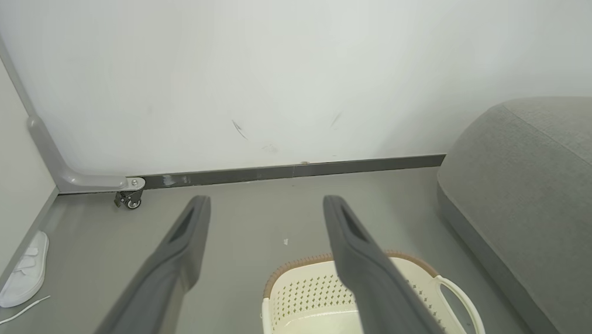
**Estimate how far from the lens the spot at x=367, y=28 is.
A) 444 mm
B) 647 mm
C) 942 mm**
B)

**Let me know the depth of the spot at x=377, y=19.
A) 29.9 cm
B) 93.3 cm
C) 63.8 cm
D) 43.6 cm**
C)

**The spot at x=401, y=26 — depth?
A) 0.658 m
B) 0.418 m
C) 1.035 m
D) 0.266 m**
A)

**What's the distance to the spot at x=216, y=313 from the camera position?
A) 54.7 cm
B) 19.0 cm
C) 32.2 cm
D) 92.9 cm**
A)

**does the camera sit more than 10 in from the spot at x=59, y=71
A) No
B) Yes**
B)

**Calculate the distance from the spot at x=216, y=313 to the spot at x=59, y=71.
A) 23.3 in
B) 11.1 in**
A)

